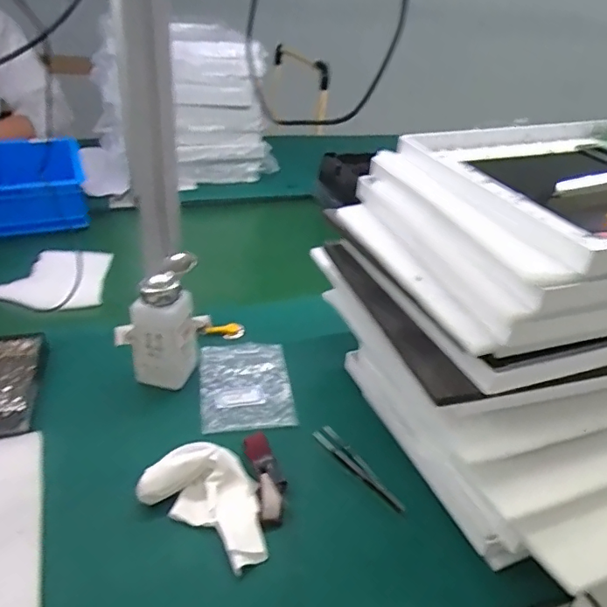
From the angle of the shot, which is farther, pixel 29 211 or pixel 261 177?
pixel 261 177

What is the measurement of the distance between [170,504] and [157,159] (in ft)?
1.05

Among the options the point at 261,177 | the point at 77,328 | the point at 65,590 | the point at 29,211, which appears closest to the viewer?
the point at 65,590

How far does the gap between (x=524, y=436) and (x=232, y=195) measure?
32.29 inches

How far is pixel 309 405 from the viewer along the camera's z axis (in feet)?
1.86

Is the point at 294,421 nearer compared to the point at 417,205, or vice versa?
the point at 417,205

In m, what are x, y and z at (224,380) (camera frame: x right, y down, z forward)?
(-0.089, 0.087, 0.593)

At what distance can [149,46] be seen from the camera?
1.560 ft

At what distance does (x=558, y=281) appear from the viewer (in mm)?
336

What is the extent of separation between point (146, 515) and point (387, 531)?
20.6 centimetres

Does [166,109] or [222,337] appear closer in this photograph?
[166,109]

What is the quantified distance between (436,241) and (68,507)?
1.278 ft

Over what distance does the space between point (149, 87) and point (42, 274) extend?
375 millimetres

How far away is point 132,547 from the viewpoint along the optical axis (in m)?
0.43

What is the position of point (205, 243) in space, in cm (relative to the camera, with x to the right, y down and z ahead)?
(-20.8, -12.8, 113.1)

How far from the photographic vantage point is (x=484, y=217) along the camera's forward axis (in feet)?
1.34

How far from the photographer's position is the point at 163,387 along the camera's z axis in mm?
579

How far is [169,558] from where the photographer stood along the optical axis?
424mm

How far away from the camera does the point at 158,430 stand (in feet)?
1.74

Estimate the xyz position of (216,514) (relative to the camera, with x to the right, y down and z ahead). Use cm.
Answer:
(-7.3, 17.8, 44.6)

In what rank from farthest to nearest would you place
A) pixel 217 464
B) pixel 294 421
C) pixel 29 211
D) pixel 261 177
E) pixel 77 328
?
pixel 261 177
pixel 29 211
pixel 77 328
pixel 294 421
pixel 217 464

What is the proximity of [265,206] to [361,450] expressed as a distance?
0.74m

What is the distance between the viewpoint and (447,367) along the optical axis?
40.3 centimetres
